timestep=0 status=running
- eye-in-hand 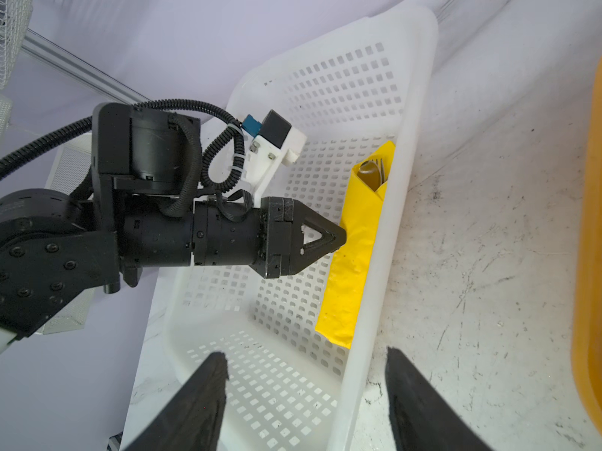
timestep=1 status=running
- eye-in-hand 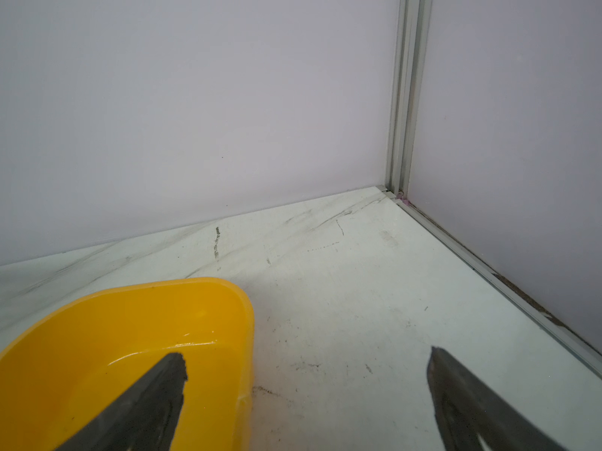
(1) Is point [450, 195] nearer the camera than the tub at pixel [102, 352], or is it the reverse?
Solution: tub at pixel [102, 352]
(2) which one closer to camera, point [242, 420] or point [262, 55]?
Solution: point [242, 420]
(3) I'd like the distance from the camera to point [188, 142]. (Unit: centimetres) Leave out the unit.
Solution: 37.1
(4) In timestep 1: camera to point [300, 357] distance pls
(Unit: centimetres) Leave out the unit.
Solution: 21.4
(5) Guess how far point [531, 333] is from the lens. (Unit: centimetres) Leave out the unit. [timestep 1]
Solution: 21.4
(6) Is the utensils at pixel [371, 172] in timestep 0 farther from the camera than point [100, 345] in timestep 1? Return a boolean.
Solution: True
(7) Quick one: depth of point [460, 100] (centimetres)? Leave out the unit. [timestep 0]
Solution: 25.3
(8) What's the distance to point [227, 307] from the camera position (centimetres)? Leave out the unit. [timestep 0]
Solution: 36.8
